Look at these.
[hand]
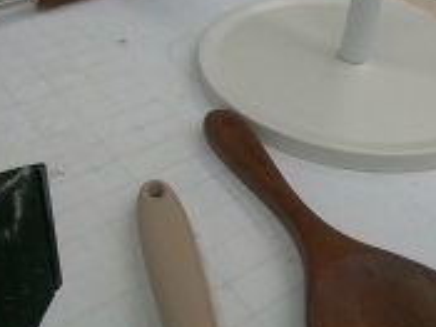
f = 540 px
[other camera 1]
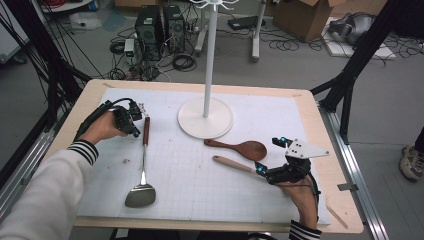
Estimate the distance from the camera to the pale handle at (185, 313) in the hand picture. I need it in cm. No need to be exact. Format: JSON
{"estimate_cm": 20}
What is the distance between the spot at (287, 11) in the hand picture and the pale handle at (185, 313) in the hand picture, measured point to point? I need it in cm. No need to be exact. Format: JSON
{"estimate_cm": 28}
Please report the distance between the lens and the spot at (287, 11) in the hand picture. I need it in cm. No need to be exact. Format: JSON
{"estimate_cm": 41}
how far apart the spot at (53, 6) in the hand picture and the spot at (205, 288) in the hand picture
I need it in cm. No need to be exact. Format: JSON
{"estimate_cm": 31}
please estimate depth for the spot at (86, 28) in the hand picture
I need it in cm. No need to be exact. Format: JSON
{"estimate_cm": 41}
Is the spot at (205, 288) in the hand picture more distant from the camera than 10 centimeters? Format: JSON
{"estimate": true}
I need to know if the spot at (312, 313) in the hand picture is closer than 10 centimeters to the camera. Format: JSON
{"estimate": false}
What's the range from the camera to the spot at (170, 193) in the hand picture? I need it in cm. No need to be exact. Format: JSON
{"estimate_cm": 25}
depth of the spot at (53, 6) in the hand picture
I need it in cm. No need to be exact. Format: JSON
{"estimate_cm": 43}
